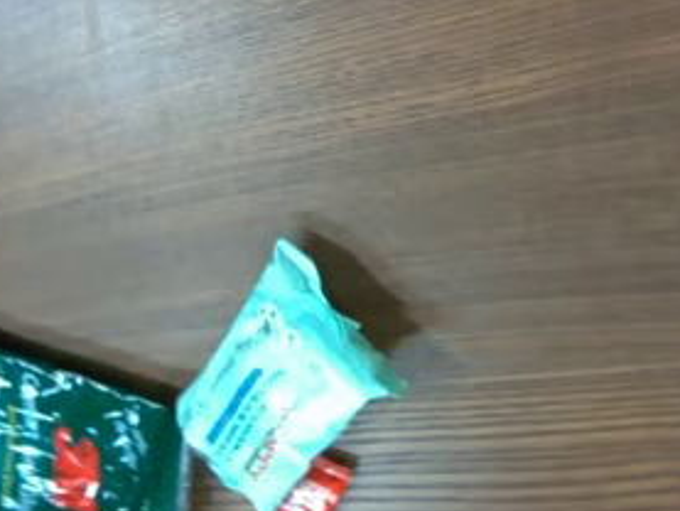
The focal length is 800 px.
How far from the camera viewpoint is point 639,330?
0.335 meters

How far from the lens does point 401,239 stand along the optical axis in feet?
1.161

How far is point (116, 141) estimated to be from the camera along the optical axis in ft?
1.256

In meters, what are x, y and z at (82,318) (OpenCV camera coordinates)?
(-0.140, 0.034, 0.426)

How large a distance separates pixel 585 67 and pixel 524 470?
0.184 m

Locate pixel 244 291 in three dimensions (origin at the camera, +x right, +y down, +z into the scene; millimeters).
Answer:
(-47, 17, 388)

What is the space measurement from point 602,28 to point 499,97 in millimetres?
45

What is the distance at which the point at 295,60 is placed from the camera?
341mm

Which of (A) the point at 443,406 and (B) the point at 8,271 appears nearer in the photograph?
(A) the point at 443,406

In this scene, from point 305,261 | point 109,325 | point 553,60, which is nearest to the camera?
point 553,60

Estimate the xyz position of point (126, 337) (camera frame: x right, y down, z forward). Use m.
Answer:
(-0.114, 0.044, 0.422)

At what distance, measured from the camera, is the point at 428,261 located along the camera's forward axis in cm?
35.4

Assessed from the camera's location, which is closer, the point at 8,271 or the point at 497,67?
the point at 497,67

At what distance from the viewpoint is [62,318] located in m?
0.431

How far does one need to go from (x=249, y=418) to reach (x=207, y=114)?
143 mm

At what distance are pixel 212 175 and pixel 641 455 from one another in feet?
0.756

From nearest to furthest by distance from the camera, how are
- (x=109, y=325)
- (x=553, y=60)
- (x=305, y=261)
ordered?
(x=553, y=60)
(x=305, y=261)
(x=109, y=325)

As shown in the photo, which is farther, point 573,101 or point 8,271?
point 8,271

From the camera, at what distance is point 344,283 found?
1.215 ft

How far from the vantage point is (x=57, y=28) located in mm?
372

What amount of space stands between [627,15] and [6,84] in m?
0.289

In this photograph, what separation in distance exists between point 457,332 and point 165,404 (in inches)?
6.62

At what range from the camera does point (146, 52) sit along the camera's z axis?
14.27 inches
